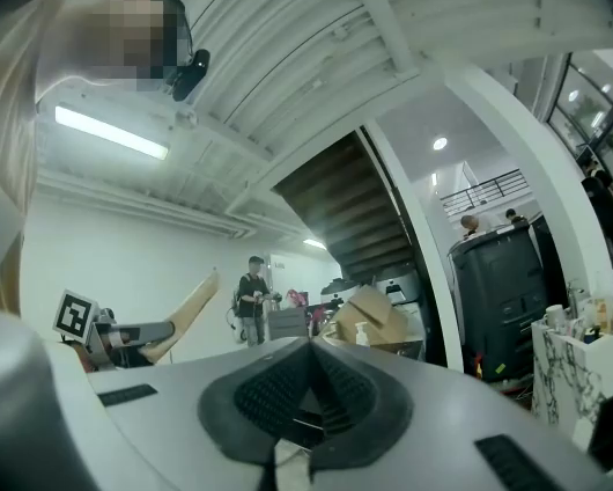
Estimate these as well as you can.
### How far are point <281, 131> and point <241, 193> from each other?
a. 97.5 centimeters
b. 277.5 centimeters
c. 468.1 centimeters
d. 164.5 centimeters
a. 97.5 centimeters

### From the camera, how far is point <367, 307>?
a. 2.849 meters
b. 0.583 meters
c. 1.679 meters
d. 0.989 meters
d. 0.989 meters

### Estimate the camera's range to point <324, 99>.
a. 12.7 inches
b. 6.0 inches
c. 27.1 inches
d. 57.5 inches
d. 57.5 inches

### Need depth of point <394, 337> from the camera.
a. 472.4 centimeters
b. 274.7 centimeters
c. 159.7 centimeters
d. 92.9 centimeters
d. 92.9 centimeters

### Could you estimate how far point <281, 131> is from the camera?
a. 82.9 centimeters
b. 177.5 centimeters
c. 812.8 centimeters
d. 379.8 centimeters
b. 177.5 centimeters

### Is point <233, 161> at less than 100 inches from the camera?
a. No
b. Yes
b. Yes

